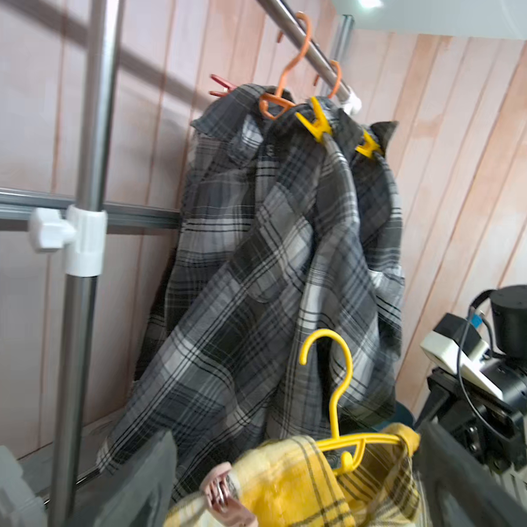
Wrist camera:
fingertips to the yellow clothespin at pixel (x=319, y=127), forward component along the gripper's axis only?
Around 27.8 centimeters to go.
In the wrist camera image, what side-to-side and up-down translation aligns the tool tip with the yellow clothespin at pixel (x=319, y=127)?
Translate 2.2 centimeters right and 7.3 centimeters up.
